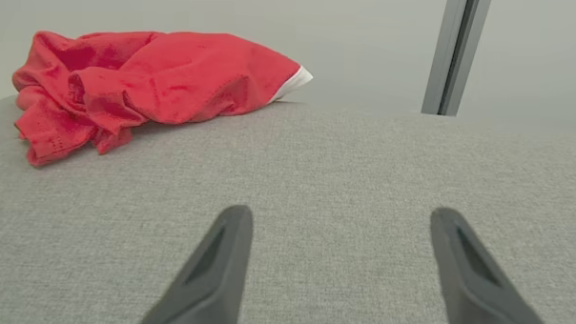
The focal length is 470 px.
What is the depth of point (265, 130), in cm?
40.5
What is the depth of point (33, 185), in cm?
30.3
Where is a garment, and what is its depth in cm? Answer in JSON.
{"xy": [104, 81], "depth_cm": 34.0}
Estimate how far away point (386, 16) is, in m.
0.711
